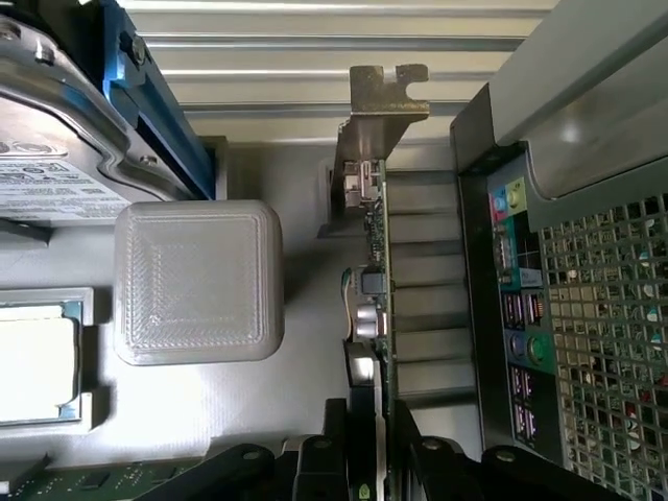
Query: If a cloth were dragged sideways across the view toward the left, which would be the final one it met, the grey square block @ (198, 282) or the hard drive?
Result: the hard drive
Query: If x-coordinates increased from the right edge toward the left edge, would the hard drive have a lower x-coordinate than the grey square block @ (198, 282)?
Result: no
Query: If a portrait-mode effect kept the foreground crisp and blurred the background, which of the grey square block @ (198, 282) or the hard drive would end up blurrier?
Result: the hard drive
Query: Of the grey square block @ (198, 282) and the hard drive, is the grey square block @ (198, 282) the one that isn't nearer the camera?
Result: no
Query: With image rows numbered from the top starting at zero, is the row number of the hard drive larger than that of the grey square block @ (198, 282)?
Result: no
